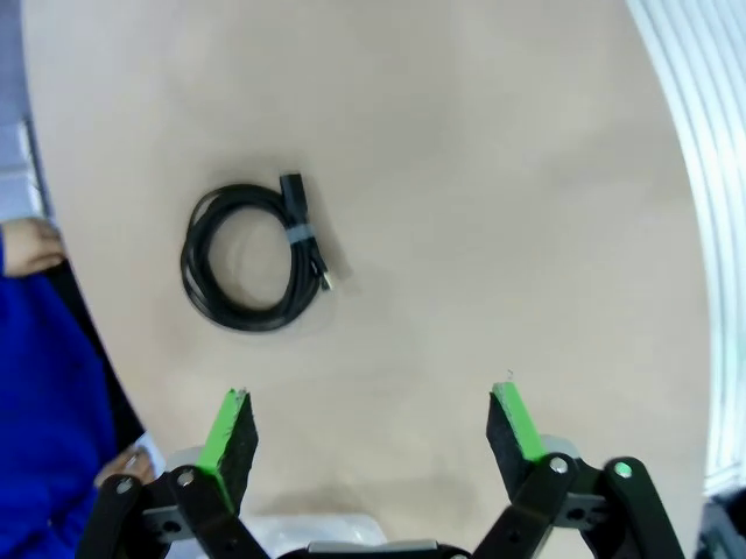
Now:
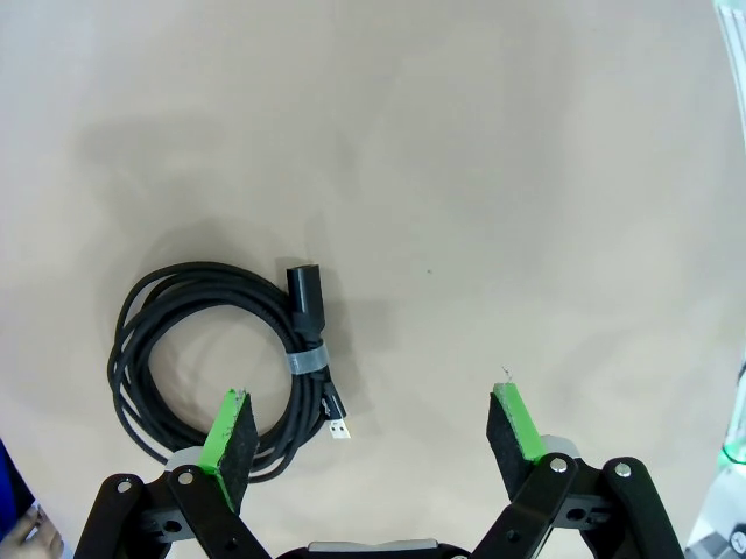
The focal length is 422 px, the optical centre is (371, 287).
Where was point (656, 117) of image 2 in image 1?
[533, 27]
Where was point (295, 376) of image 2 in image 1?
[292, 247]
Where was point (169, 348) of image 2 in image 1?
[221, 245]
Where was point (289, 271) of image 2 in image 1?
[280, 178]
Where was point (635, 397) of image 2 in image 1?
[579, 259]
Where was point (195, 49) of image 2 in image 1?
[216, 62]
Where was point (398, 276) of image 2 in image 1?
[353, 174]
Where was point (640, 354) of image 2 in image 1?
[570, 218]
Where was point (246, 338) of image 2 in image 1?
[266, 231]
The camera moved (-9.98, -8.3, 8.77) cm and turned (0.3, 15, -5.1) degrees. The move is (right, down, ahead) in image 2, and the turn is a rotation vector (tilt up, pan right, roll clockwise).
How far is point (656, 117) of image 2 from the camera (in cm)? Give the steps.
Match in image 1: (533, 27)
Lens distortion: too large to triangulate
Depth ≈ 19.2 cm
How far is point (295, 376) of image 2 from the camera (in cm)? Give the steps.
Match in image 1: (292, 247)
Lens distortion: small
With the camera's turn undone = (292, 247) rotated by (-0.3, -15, 5.1) degrees = (173, 233)
Parallax in y = 233 − 376 = -143 px
Pixels from centre = 233 − 287 = -54 px
Depth = (focal length × move down − pixels from centre × move ahead) / parallax = (422 × (-8.3) − (-54) × 8.77) / (-143) = (-3502.6 − (-473.58)) / (-143) = -3029.02 / (-143) = 21.2 cm
